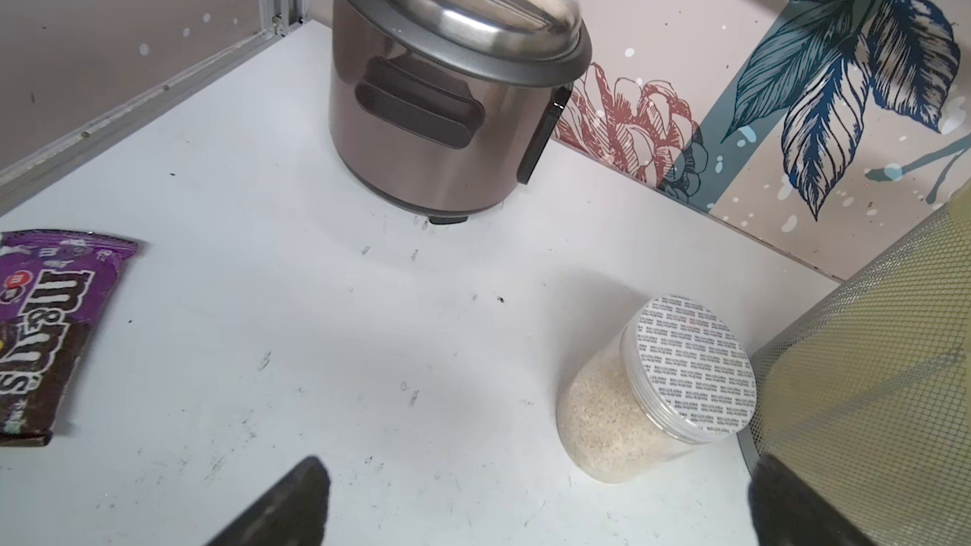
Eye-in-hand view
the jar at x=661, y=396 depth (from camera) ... 23.1 centimeters
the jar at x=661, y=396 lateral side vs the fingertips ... right
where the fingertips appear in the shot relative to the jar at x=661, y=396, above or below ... below
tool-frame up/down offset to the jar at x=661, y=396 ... down by 9.0 centimeters
